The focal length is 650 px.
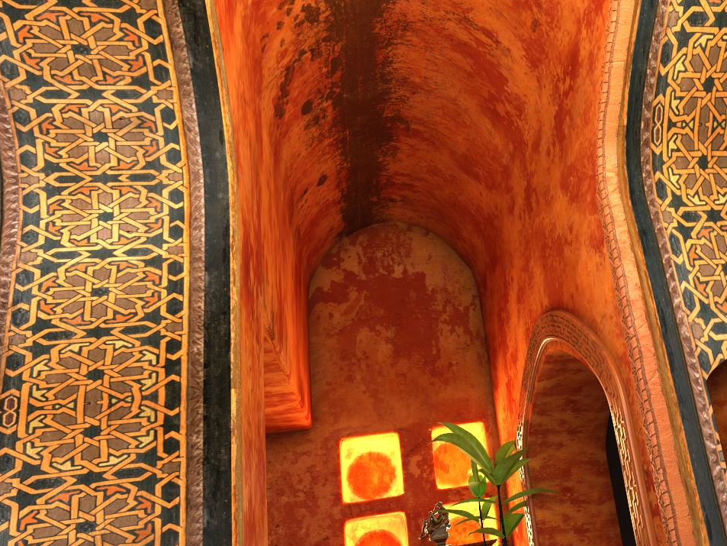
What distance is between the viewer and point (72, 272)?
3.41m

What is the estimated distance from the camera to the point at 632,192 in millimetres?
3580

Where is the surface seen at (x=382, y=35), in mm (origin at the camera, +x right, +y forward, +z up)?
(142, 5561, 1916)

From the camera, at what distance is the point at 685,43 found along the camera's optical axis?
346 cm

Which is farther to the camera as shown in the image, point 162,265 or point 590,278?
point 590,278

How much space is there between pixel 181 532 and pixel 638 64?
324 cm

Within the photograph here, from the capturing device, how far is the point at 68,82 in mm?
3500

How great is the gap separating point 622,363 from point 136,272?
2606 mm

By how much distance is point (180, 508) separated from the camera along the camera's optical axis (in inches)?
117

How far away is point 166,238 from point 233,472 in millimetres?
1188

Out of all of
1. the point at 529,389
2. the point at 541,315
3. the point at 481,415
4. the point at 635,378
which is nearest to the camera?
the point at 635,378

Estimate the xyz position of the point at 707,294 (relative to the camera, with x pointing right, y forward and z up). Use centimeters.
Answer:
(189, 331, -10)

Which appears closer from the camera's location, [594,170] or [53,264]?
[53,264]

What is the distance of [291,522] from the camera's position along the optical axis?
7.03m

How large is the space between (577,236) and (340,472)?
415cm

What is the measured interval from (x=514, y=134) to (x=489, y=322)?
8.52 feet

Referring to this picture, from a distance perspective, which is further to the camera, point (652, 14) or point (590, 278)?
point (590, 278)

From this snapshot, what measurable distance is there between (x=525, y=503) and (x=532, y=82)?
3.84m

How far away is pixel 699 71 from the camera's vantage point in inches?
139

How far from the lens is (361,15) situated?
17.4ft

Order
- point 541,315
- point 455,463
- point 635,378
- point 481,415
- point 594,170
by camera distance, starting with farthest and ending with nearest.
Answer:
point 455,463
point 481,415
point 541,315
point 594,170
point 635,378

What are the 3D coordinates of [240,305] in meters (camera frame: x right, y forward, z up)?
(-0.56, 3.34, -0.16)

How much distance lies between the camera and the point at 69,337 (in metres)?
3.28
